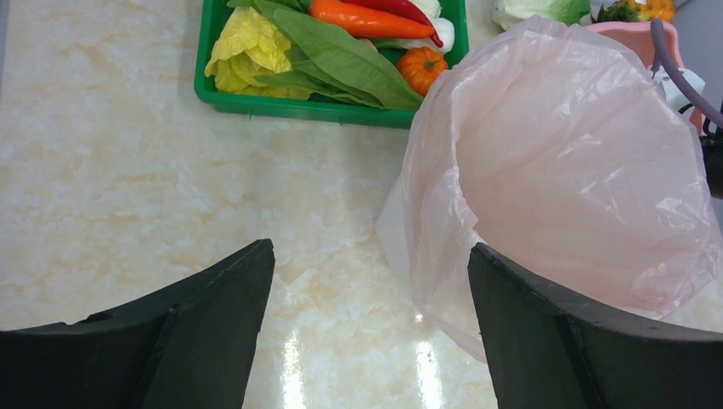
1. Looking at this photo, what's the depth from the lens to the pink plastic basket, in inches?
20.8
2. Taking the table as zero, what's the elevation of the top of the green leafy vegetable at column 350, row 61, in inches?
5.2
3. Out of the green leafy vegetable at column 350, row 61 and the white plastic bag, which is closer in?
white plastic bag
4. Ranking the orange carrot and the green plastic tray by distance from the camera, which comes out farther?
green plastic tray
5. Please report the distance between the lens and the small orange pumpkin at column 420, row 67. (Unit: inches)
20.7
